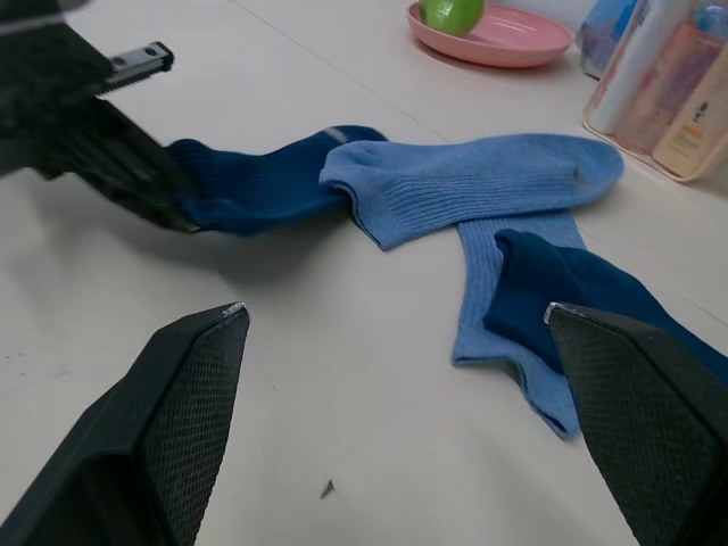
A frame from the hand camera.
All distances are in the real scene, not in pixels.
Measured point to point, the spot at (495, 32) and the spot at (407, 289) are 18.5in apart.
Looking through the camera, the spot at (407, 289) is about 9.0in away.
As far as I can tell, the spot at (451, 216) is 10.6in from the camera.
